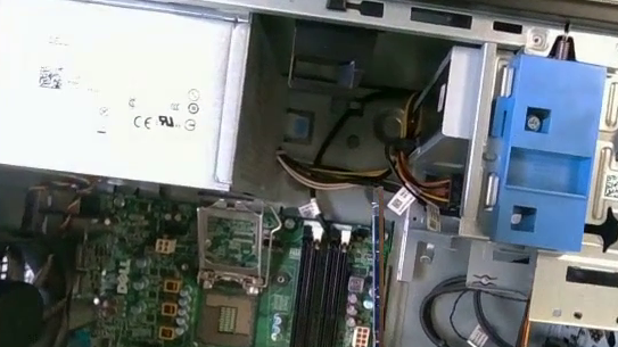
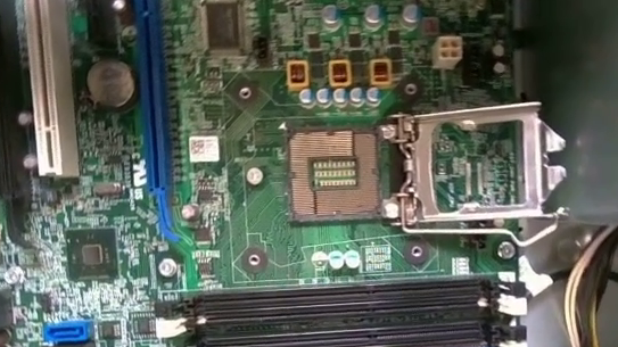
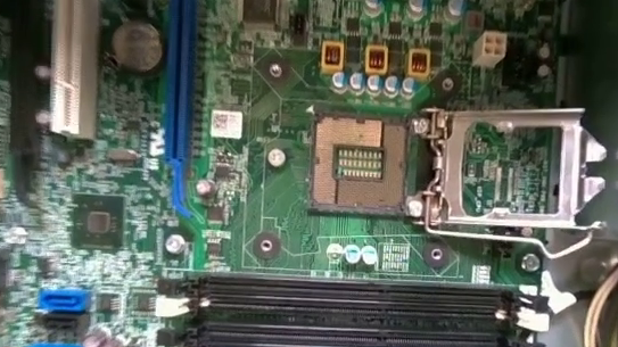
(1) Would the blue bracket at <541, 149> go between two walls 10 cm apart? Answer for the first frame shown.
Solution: Yep
